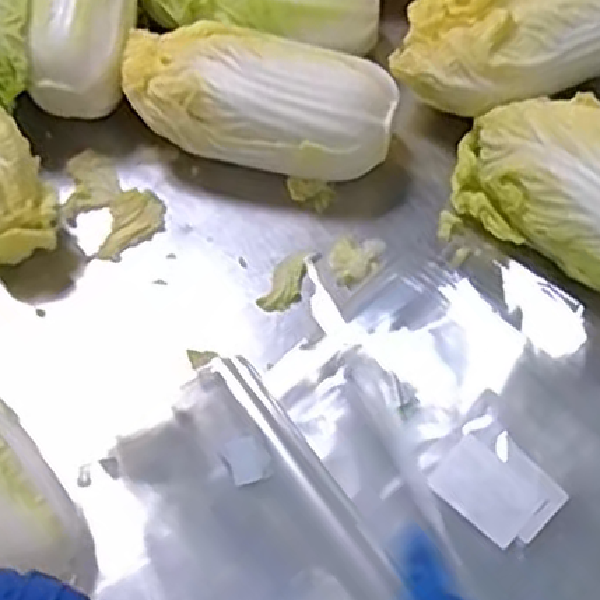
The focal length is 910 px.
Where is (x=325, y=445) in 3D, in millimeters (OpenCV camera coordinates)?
(16, 90, 559)

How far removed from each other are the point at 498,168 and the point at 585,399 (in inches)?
6.49

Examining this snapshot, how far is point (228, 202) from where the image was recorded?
654 millimetres

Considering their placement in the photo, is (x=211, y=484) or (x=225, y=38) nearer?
(x=211, y=484)

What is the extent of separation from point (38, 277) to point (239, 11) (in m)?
0.233

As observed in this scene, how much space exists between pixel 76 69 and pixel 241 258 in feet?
0.536

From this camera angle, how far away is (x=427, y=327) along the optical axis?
57.5cm

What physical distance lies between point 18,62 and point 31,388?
8.37 inches

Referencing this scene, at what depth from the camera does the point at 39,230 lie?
1.951 ft

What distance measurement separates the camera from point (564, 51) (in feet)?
2.039

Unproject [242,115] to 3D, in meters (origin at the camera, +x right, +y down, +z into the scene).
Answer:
(-0.036, -0.118, 0.596)

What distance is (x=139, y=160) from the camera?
0.670 metres

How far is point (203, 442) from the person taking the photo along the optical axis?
544mm

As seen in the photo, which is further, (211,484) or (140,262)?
(140,262)

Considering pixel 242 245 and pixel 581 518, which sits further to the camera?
pixel 242 245

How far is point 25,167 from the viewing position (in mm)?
588

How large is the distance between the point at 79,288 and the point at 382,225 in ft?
0.695

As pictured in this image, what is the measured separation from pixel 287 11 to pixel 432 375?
0.280 metres

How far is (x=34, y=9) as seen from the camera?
2.025 ft

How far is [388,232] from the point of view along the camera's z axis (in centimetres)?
63.4

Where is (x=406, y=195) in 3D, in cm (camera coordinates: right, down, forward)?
(7.7, -7.5, 65.6)
